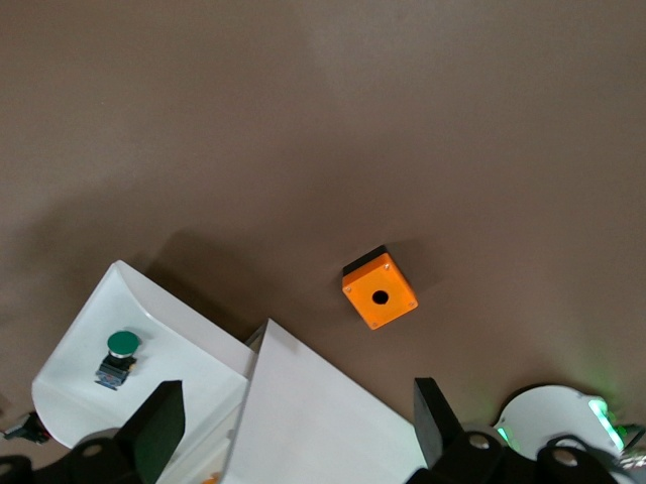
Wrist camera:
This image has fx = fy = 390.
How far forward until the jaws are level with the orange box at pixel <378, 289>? 0.347m.
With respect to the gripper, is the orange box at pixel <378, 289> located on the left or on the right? Right.
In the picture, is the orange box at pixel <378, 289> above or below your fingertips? Above.
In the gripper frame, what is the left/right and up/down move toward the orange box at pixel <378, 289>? Right: 0.083m / down: 0.042m.
